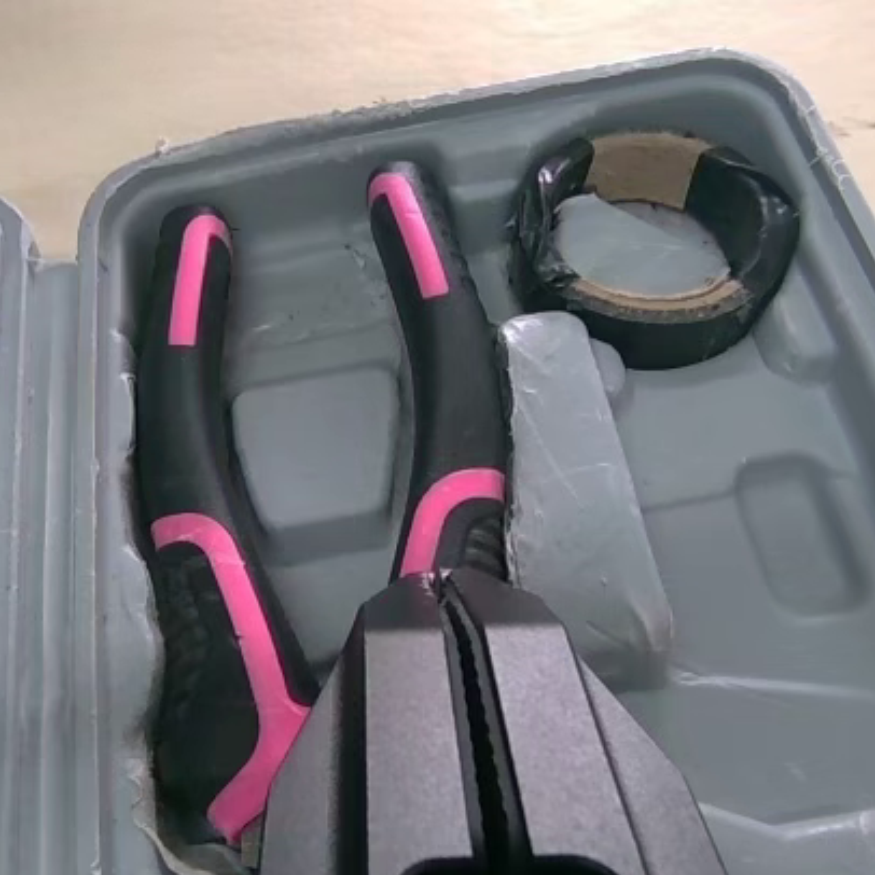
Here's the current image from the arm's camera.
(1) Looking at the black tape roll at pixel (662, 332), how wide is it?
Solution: 1.7 in
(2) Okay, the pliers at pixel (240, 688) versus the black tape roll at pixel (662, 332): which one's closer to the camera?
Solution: the pliers
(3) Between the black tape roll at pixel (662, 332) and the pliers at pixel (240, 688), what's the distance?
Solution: 3.3 in
